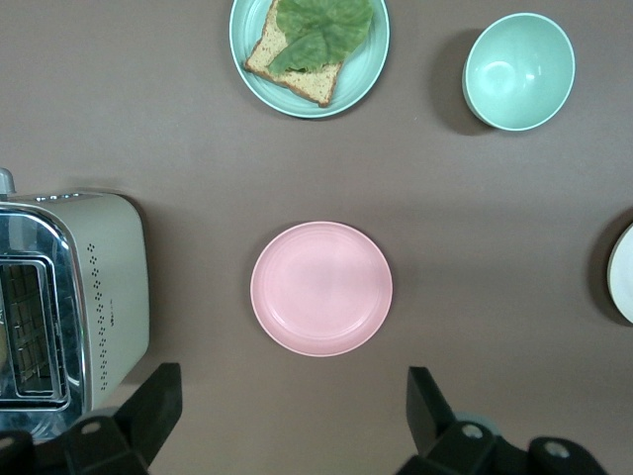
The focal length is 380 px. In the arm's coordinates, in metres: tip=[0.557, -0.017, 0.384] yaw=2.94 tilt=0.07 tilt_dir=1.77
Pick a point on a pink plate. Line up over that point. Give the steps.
Pink plate: at (321, 289)
Going straight down, the gripper lands at: (304, 243)
Gap right in the image ≈ 0.024 m
Gap up in the image ≈ -0.069 m
Image right, in the arm's axes = (cos(yaw), sin(yaw)) = (cos(2.94), sin(2.94)) = (-0.980, 0.200)
Image up, in the arm's axes = (-sin(yaw), cos(yaw)) = (-0.200, -0.980)
Move = gap right × image right + gap up × image up = 0.024 × (-0.980, 0.200) + (-0.069) × (-0.200, -0.980) = (-0.010, 0.072) m
Goal = tip + move = (0.557, -0.017) + (-0.010, 0.072) = (0.547, 0.055) m
Distance to move = √((-0.010)² + 0.072²) = 0.073 m
Lined up already (within 0.02 m)? 0.073 ≥ 0.02, so no
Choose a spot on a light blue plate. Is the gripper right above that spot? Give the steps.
Light blue plate: at (361, 69)
Going straight down, the gripper lands at: (304, 243)
Gap right in the image ≈ 0.079 m
Gap up in the image ≈ 0.229 m
Image right, in the arm's axes = (cos(yaw), sin(yaw)) = (cos(2.94), sin(2.94)) = (-0.980, 0.200)
Image up, in the arm's axes = (-sin(yaw), cos(yaw)) = (-0.200, -0.980)
Move = gap right × image right + gap up × image up = 0.079 × (-0.980, 0.200) + 0.229 × (-0.200, -0.980) = (-0.123, -0.209) m
Goal = tip + move = (0.557, -0.017) + (-0.123, -0.209) = (0.434, -0.226) m
Distance to move = √((-0.123)² + (-0.209)²) = 0.243 m
Lined up (within 0.02 m)? 0.243 ≥ 0.02, so no
